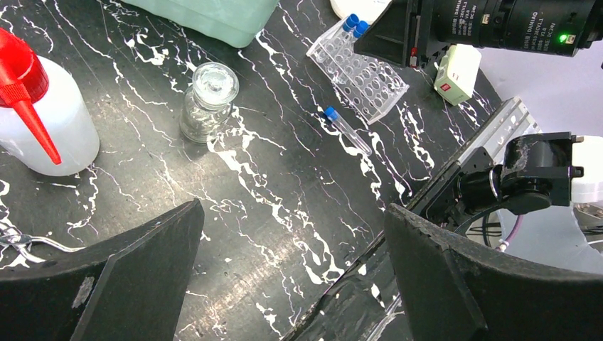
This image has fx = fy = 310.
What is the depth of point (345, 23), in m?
0.343
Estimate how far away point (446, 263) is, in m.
0.088
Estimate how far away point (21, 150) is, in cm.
20.7
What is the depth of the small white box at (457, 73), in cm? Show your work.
True size ≈ 6.5 cm
Opposite edges: (437, 69), (475, 78)
Apparent size = √((475 − 437)² + (78 − 69)²) = 39 px
Depth = focal length × true size / apparent size = 310 × 6.5 / 39 = 51.7 cm
